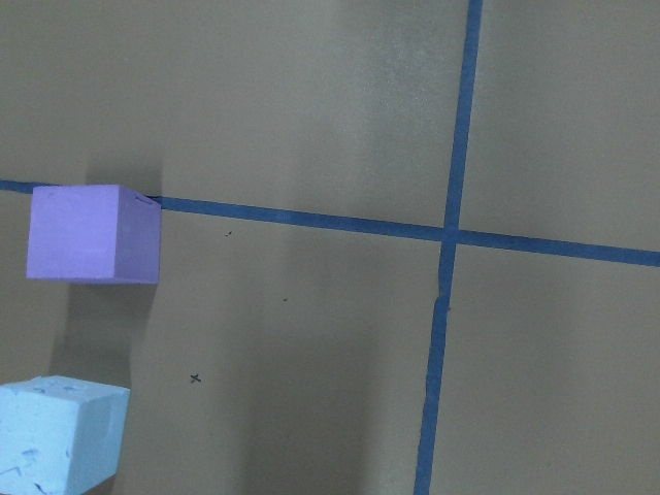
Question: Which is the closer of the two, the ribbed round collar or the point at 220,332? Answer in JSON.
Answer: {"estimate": null}

Question: Answer this for the image: the point at 420,69 closer to the camera than the blue block? Answer in JSON.
Answer: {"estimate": false}

Question: Judging from the image, how far is the purple block seen at 93,234 from the point at 144,320 (centimeters)? Answer in JSON.
Answer: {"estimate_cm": 8.1}

